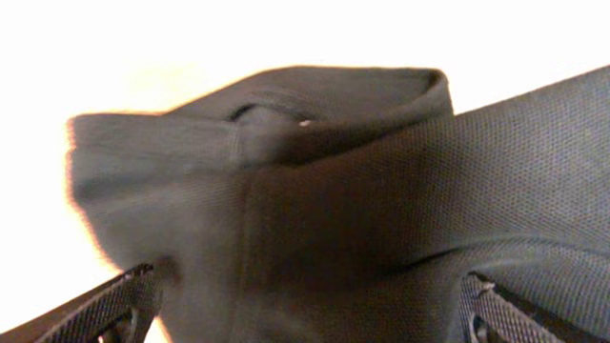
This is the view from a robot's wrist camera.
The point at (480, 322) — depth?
8.2 cm
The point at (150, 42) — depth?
14.9 cm
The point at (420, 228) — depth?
10.2 cm
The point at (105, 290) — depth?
7.3 cm
